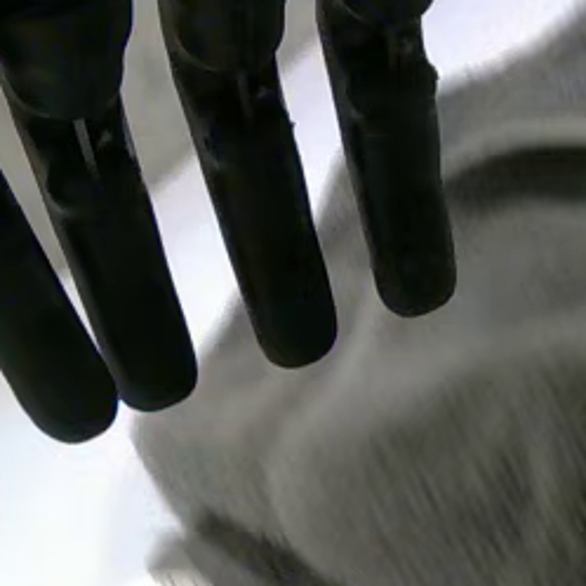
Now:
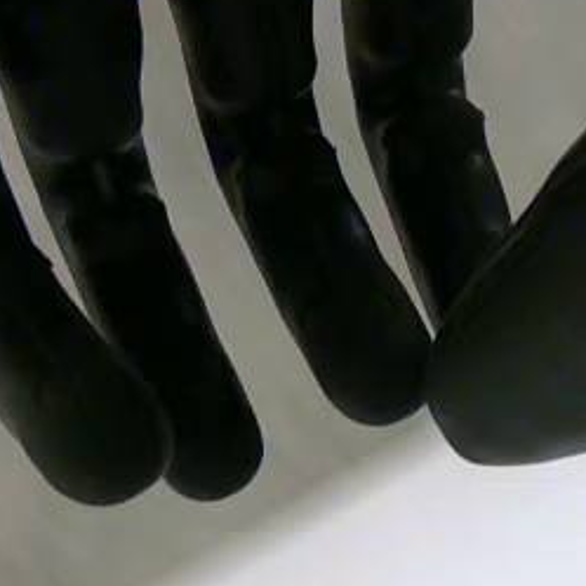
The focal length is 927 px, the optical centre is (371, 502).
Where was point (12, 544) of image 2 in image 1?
out of view
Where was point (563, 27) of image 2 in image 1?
out of view
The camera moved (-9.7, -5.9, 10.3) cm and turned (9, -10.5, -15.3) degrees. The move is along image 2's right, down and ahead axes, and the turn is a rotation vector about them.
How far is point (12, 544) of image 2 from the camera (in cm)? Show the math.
Match in image 1: out of view, so can't triangulate
Depth ≈ 60.6 cm
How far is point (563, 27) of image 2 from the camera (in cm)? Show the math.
Match in image 1: out of view, so can't triangulate
Depth ≈ 67.8 cm
